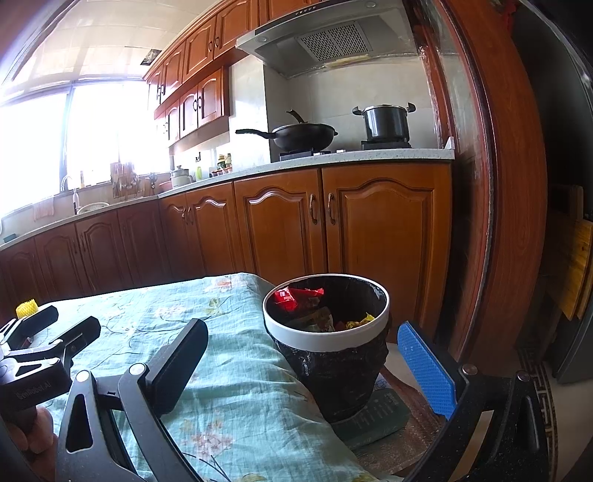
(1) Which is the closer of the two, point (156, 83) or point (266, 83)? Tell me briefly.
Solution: I'd say point (266, 83).
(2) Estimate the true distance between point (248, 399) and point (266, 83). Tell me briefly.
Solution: 152.1 cm or so.
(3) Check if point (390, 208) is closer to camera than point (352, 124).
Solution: Yes
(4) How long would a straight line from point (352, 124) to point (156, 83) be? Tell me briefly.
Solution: That's roughly 193.8 cm.
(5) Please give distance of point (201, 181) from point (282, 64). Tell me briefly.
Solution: Best guess: 92.9 cm.
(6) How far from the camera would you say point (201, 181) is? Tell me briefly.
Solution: Roughly 112.9 cm.
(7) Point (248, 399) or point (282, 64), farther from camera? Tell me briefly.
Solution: Point (282, 64) is more distant.
